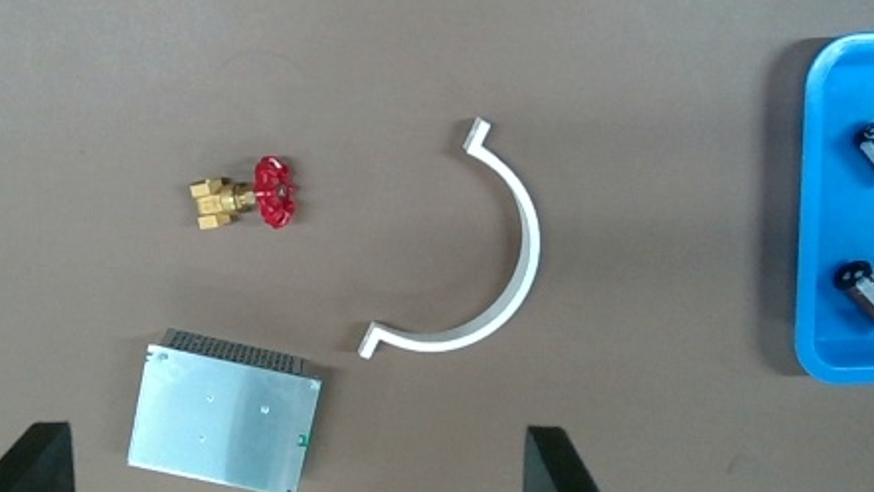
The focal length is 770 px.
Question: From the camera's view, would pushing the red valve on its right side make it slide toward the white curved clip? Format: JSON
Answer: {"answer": "no"}

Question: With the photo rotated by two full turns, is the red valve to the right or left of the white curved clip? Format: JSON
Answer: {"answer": "left"}

